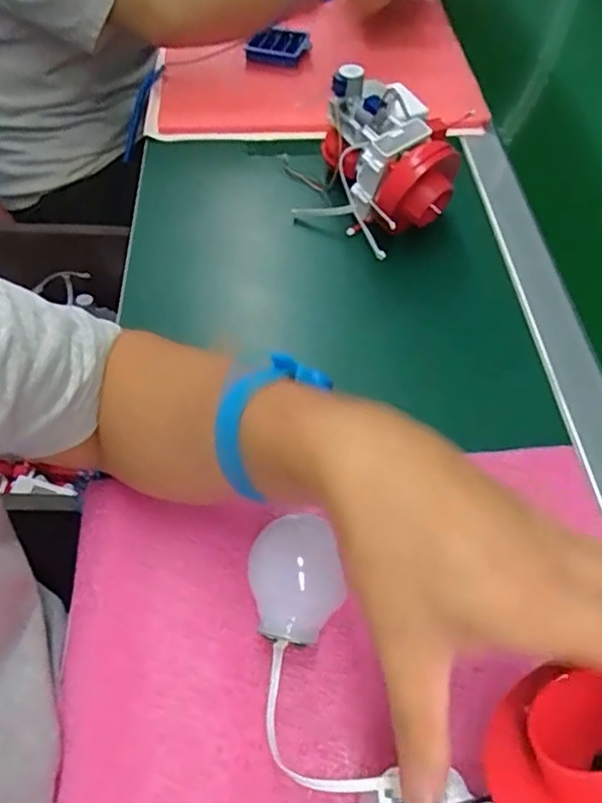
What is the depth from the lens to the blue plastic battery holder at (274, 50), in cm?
71.5
